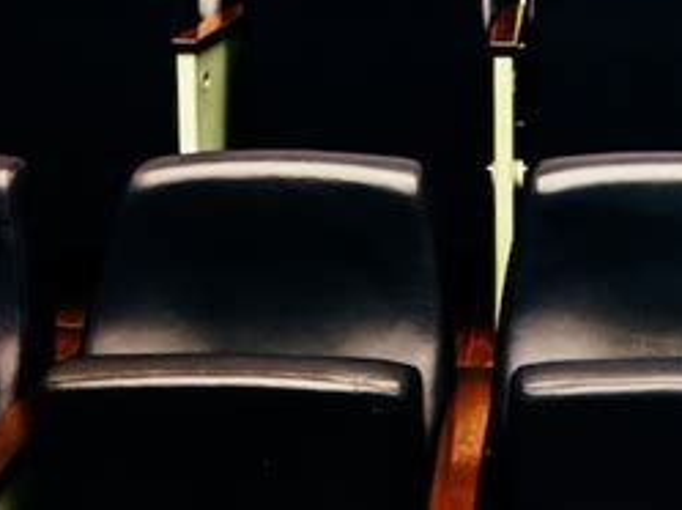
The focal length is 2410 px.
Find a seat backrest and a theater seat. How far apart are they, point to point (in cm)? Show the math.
Seat backrest: at (275, 264), depth ≈ 324.4 cm
Theater seat: at (89, 47), depth ≈ 403.9 cm
Difference in the image plane ≈ 51.1 cm
Depth difference = 403.9 − 324.4 = 79.5 cm
Distance = √(difference in the image plane² + depth difference²) = √(51.1² + 79.5²) = 94.5 cm
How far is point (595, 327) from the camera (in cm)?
320.5
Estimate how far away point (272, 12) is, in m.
3.975
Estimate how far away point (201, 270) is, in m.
3.239
